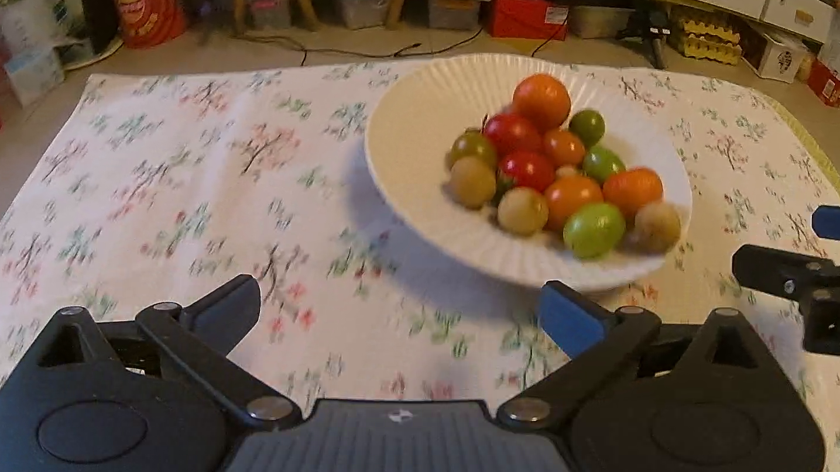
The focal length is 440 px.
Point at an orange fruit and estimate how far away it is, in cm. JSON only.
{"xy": [566, 194], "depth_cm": 23.3}
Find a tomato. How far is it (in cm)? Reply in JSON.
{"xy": [541, 99], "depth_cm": 28.0}
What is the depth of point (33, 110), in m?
0.951
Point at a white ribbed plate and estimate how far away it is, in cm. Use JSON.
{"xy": [446, 96], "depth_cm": 30.9}
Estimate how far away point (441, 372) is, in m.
0.201
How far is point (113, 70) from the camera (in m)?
1.078
